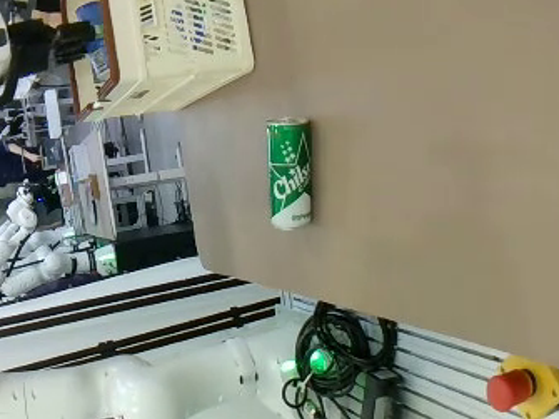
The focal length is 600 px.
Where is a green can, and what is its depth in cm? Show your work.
Position in the image: (286, 134)
Edges: (287, 119), (291, 229)
Size in pixels = sqrt((291 - 287)**2 + (229 - 119)**2) = 110 px
True size ~ 13.6 cm
Distance = focal length * true size / size in pixels = 600 * 13.6 / 110 = 74.2 cm
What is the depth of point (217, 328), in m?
1.852
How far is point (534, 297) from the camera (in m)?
0.433
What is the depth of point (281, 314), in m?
1.207
